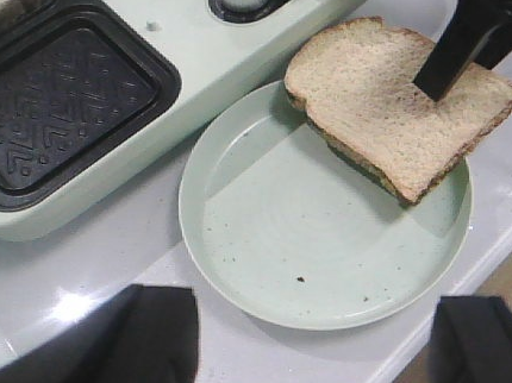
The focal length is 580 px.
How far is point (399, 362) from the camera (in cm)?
33.5
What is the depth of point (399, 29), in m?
0.414
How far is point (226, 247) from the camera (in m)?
0.369
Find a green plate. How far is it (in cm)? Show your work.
Pixel: (292, 234)
Edges: (187, 165), (441, 274)
Size in the image = sqrt((441 - 187)^2 + (274 - 165)^2) = 276 px
Actual size: about 17.5 cm
Distance from the camera = focal length * actual size / size in the image = 580 * 17.5 / 276 = 36.8 cm
